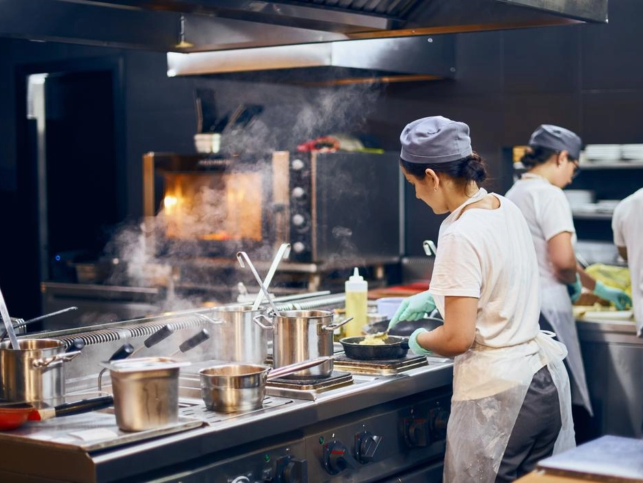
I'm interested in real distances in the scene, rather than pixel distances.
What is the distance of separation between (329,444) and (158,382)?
655 millimetres

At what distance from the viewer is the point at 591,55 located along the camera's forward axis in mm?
5493

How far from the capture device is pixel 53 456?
2198 millimetres

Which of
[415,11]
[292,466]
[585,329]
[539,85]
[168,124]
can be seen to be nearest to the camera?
[292,466]

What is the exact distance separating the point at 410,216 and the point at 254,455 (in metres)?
3.77

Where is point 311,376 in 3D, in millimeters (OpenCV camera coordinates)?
(-30, 412, 2905)

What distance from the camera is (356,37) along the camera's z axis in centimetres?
351

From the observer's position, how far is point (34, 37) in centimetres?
310

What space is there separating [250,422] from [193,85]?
478 centimetres

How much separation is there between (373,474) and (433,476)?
36 centimetres

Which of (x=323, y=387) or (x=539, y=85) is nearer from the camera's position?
(x=323, y=387)

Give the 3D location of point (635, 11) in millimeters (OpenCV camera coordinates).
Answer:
(1787, -1310, 5349)

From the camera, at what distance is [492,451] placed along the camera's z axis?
9.29ft

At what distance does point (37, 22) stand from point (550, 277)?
254 cm

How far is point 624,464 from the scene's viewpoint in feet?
5.97

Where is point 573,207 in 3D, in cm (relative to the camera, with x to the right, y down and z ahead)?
(147, -20, 547)

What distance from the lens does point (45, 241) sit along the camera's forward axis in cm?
777

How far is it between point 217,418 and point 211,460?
0.11 metres

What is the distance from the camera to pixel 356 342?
3.27 meters

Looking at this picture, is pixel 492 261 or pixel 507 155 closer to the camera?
pixel 492 261

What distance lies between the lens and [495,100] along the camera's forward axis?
5822 mm

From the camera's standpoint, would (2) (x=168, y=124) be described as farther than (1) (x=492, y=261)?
Yes

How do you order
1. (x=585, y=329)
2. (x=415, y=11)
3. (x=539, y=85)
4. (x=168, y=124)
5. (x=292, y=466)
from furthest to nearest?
1. (x=168, y=124)
2. (x=539, y=85)
3. (x=585, y=329)
4. (x=415, y=11)
5. (x=292, y=466)
